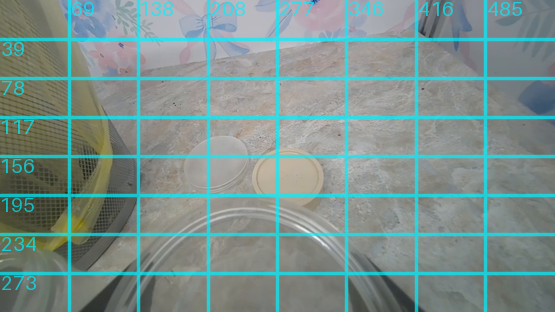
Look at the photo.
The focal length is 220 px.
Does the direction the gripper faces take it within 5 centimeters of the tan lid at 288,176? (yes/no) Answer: No.
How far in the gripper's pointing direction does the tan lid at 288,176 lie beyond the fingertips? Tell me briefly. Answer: Still 14.3 centimeters.
